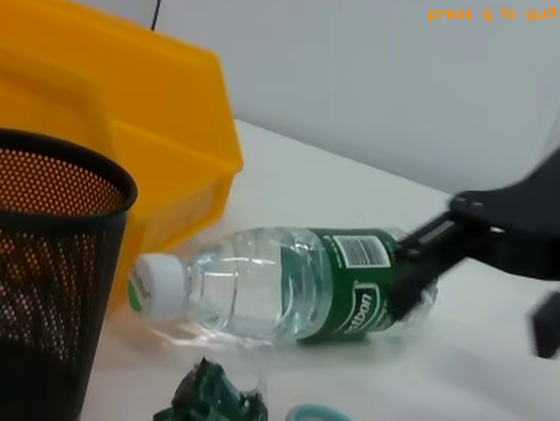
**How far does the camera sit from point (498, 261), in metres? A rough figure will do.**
0.38

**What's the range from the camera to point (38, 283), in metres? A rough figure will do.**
0.31

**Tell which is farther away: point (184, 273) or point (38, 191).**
point (184, 273)

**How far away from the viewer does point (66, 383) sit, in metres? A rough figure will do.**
0.34

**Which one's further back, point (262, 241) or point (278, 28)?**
point (278, 28)

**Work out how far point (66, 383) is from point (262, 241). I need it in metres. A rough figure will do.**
0.14

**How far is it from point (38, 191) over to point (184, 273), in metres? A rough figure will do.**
0.09

